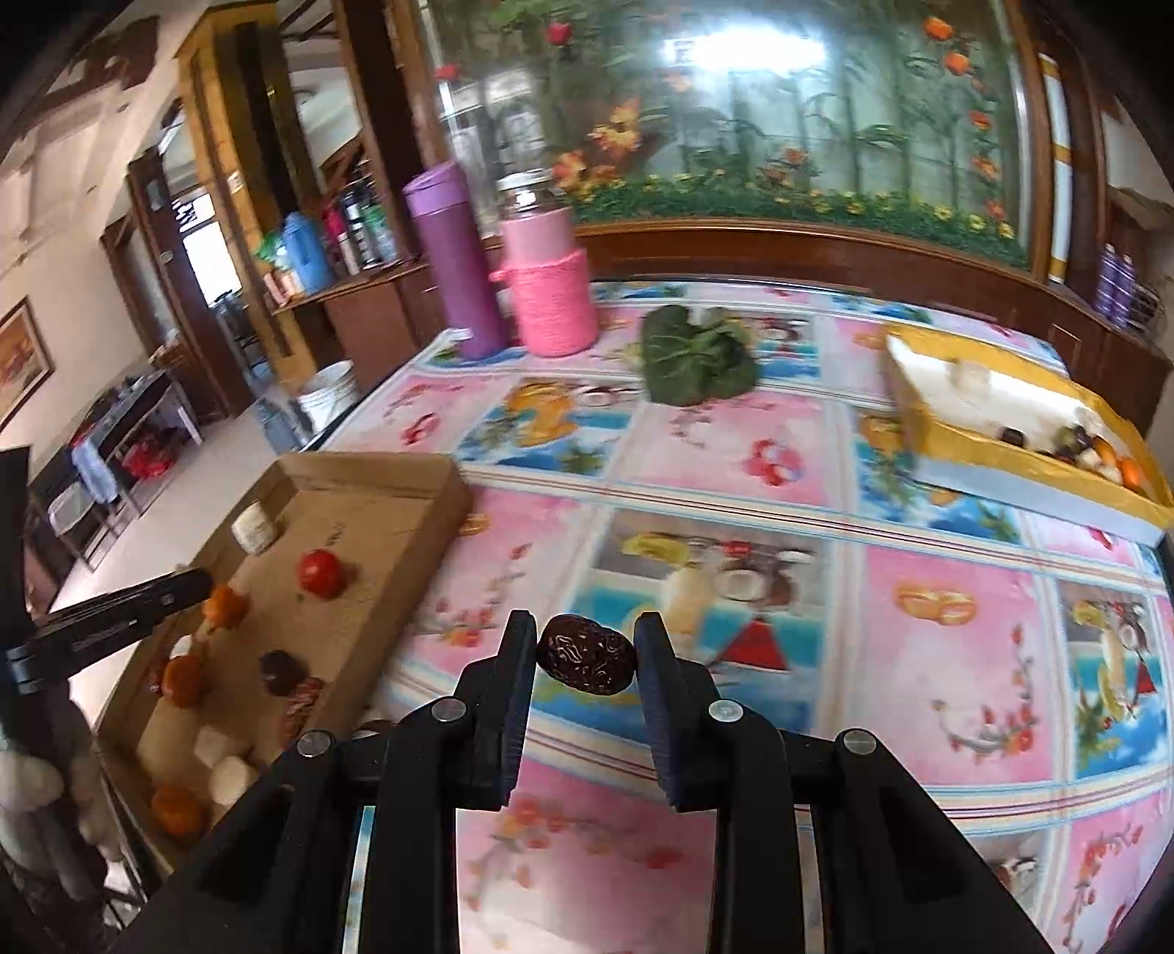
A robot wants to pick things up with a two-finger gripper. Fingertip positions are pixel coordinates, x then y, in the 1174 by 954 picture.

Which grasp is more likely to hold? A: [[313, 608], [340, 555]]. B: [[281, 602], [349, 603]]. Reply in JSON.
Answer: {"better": "A", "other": "slips"}

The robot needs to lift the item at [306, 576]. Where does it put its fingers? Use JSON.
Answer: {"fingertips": [[291, 585], [364, 575]]}

